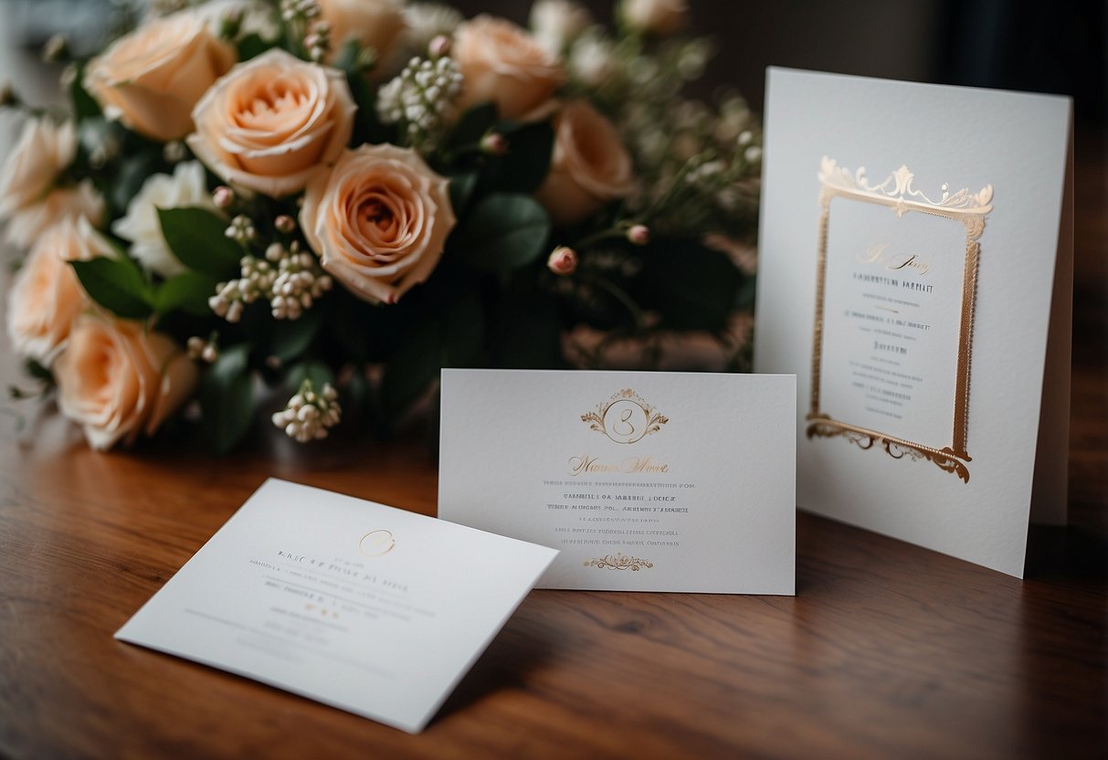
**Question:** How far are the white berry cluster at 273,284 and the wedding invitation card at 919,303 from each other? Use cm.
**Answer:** 24.2cm

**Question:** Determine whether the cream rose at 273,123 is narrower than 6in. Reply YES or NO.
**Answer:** YES

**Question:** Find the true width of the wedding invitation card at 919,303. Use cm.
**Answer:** 11.4cm

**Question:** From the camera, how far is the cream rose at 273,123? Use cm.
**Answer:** 58.1cm

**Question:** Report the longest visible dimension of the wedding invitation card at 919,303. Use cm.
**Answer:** 17.4cm

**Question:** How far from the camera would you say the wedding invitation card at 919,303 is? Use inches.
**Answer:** 21.8in

